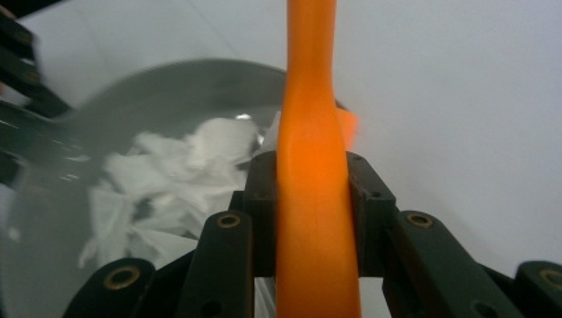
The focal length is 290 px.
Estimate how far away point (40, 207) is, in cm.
18.1
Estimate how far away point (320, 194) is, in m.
0.083
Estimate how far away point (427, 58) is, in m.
0.202
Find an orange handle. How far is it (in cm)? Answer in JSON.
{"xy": [317, 256], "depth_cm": 7.4}
